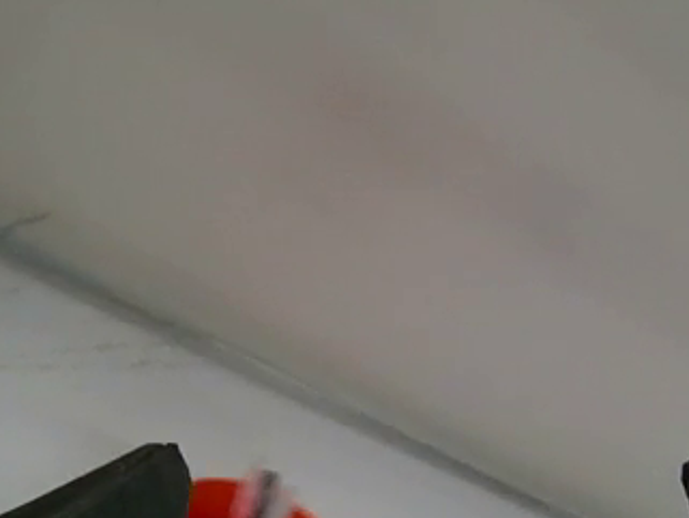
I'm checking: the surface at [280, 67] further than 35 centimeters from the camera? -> yep
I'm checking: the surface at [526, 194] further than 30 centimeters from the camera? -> yep
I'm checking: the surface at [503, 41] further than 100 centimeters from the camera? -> nope
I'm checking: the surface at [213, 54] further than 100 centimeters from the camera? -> nope
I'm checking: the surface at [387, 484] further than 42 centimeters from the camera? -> yep
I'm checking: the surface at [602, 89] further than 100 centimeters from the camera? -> nope
